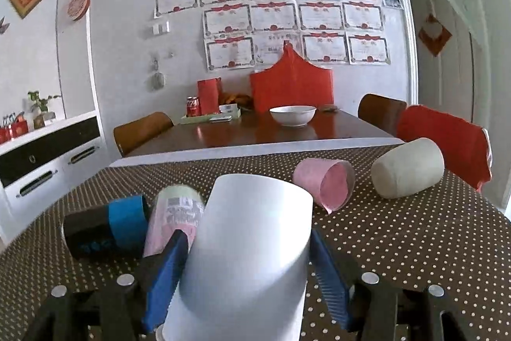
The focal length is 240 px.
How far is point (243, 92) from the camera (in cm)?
134.5
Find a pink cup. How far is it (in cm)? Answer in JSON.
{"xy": [324, 184], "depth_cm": 29.8}
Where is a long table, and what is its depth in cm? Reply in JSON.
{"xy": [442, 242], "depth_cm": 20.2}
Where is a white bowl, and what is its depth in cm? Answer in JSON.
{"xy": [292, 114], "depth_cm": 79.0}
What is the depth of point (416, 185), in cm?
27.8
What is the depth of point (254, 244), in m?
0.090
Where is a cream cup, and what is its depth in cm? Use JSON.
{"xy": [407, 173], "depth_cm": 27.3}
